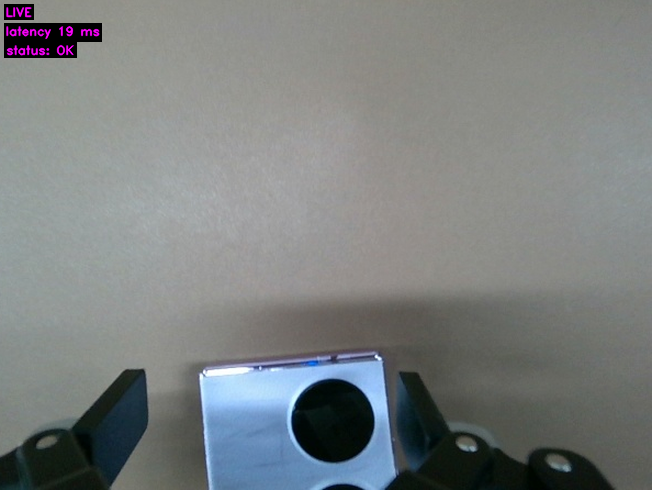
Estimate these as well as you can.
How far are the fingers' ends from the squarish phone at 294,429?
Approximately 0.023 m.

